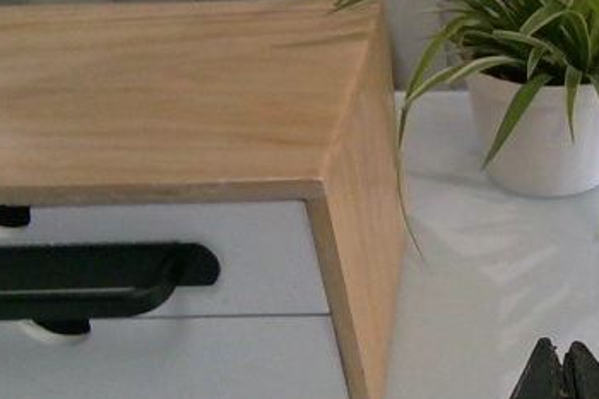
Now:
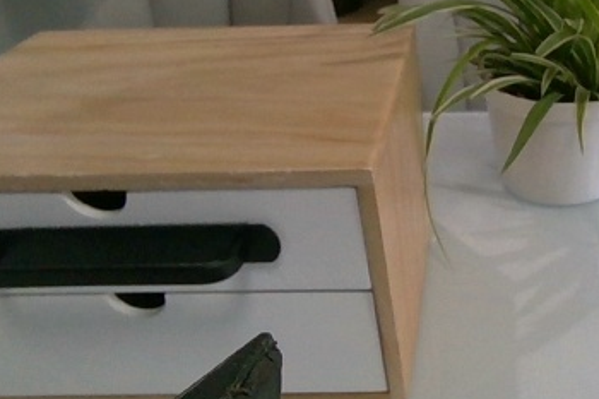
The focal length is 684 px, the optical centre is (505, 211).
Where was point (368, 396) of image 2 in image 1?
out of view
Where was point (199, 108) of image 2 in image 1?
[126, 102]
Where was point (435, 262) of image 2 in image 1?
[411, 263]
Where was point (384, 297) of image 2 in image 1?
[344, 321]
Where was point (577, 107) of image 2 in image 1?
[567, 90]
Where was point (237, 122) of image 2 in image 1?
[168, 119]
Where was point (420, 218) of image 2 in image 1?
[392, 218]
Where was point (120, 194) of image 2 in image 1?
[22, 210]
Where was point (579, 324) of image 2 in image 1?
[570, 334]
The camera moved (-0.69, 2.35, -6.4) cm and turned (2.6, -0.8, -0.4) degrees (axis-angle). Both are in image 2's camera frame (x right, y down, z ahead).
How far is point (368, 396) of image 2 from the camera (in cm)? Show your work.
In image 1: out of view, so can't triangulate
Depth by eye: about 51.2 cm
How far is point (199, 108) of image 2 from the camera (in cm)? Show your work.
In image 1: (126, 102)
Lens distortion: small
With the camera's turn undone = (126, 102) rotated by (-2.6, 0.8, 0.4) degrees = (141, 132)
Disparity in x = 141 - 199 = -58 px
Pixels from centre = 141 - 505 = -364 px
Depth = (focal length * move right - pixels from centre * move ahead) / disparity = (684 * (-0.69) - (-364) * (-6.4)) / (-58) = (-471.96 - 2329.6) / (-58) = -2801.56 / (-58) = 48.3 cm
